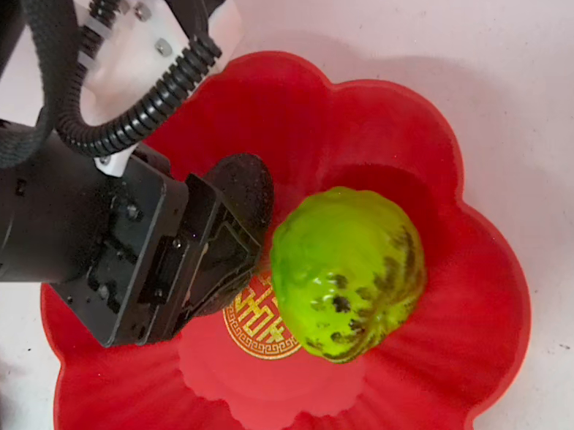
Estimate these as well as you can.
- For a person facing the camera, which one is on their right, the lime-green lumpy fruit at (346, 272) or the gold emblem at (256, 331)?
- The gold emblem.
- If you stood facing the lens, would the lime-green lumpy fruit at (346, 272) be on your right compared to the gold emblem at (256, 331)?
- No.
